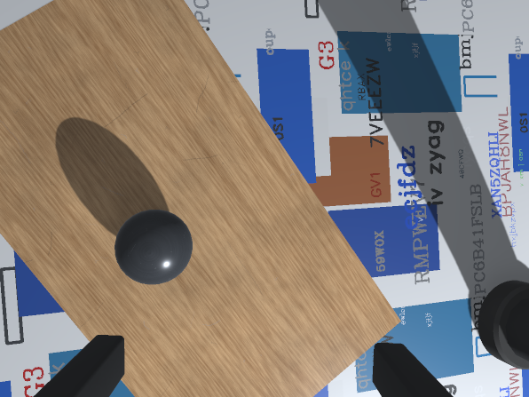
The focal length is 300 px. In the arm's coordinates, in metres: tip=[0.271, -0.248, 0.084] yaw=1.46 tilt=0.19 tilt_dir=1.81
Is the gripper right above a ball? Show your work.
Ball: at (153, 247)
Going straight down, the gripper lands at: (216, 264)
Offset right in the image: about -0.049 m
Offset up in the image: about 0.025 m
Image right, in the arm's axes = (cos(yaw), sin(yaw)) = (cos(1.46), sin(1.46)) = (0.111, 0.994)
Image up, in the arm's axes = (-sin(yaw), cos(yaw)) = (-0.994, 0.111)
Move = offset right * image right + offset up * image up = -0.049 * (0.111, 0.994) + 0.025 * (-0.994, 0.111) = (-0.030, -0.046) m
Goal = tip + move = (0.271, -0.248) + (-0.030, -0.046) = (0.241, -0.294) m
Distance to move = sqrt((-0.030)^2 + (-0.046)^2) = 0.055 m
Lined up (within 0.02 m)? 0.055 >= 0.02, so no
